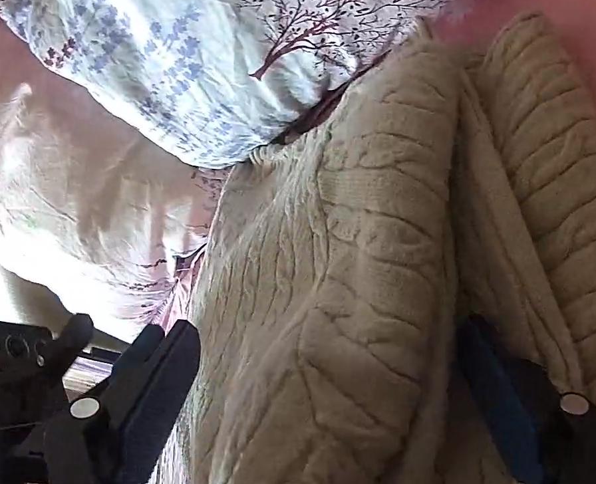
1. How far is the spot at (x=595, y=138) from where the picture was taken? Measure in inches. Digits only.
3.7
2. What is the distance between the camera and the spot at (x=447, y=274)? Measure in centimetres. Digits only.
10.9
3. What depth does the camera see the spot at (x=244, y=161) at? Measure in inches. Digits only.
13.4
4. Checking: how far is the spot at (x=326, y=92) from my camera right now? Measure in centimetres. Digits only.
24.6
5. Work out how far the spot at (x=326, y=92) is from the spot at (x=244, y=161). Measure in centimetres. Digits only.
11.6
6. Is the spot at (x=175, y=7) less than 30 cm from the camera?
yes
